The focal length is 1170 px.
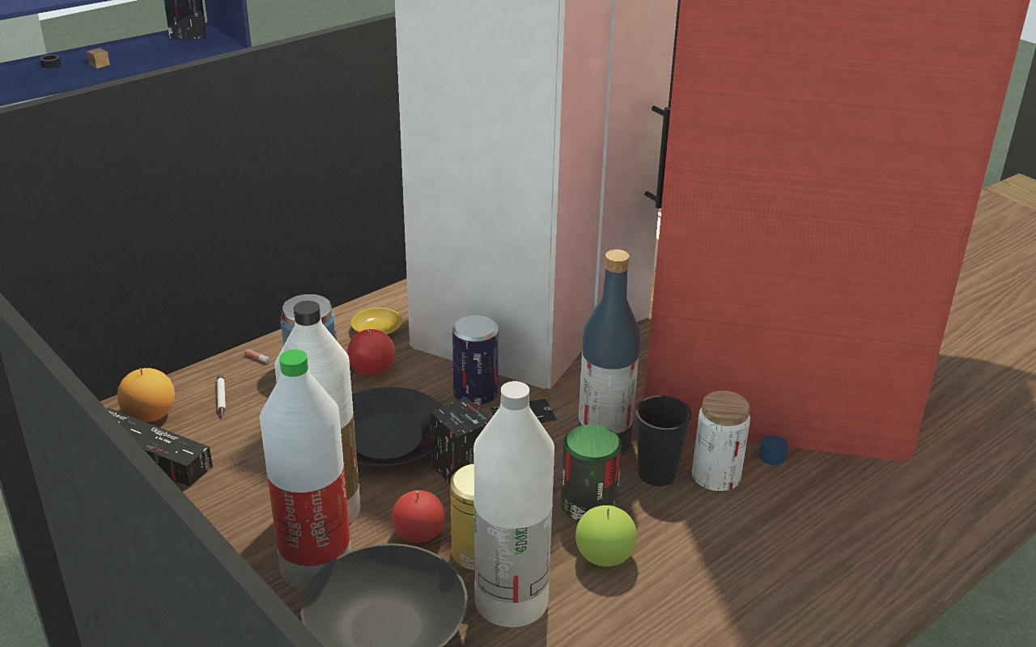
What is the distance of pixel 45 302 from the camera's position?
1.857m

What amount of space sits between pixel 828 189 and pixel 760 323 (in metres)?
0.210

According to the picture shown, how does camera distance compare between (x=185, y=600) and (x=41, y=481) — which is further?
(x=41, y=481)

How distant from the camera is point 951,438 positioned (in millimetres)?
1666

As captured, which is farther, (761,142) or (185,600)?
(761,142)

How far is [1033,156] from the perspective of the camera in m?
3.522

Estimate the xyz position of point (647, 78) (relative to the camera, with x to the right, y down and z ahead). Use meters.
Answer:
(0.185, -0.349, 1.666)

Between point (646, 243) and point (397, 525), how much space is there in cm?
64.0

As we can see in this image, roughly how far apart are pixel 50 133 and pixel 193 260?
346 millimetres

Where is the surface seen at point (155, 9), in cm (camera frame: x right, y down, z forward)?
(-179.6, -155.9, 578.7)

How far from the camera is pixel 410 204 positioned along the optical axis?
1.694 meters

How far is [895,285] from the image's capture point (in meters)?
1.479

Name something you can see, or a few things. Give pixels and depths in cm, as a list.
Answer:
- pen (221, 394): 171.1 cm
- jar (721, 441): 151.0 cm

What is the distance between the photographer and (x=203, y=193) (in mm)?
1963

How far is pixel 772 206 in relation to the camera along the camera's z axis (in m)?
1.452

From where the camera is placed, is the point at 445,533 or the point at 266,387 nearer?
the point at 445,533

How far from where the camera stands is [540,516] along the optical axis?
1280 millimetres

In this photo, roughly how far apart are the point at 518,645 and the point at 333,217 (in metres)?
1.064
